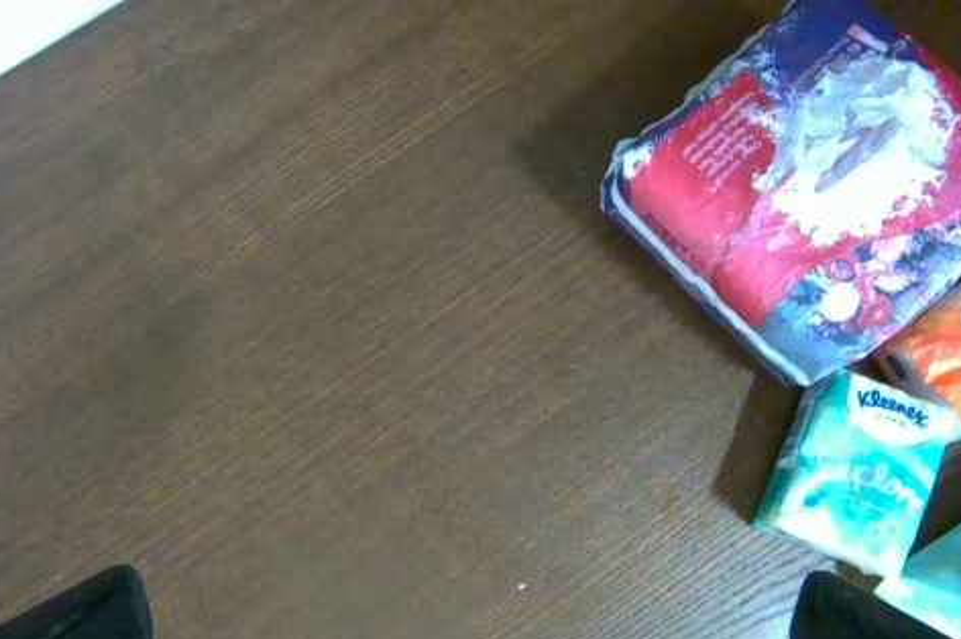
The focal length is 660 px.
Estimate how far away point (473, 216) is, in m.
0.312
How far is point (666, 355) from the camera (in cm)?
30.1
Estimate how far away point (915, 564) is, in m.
0.275
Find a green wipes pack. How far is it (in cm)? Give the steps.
Pixel: (850, 487)
Endpoints: (825, 552), (888, 387)
Apparent size = √((888 - 825)² + (552 - 387)²) = 177 px
Physical size ≈ 7.3 cm
Distance = focal length · physical size / apparent size = 660 · 7.3 / 177 = 27.2 cm
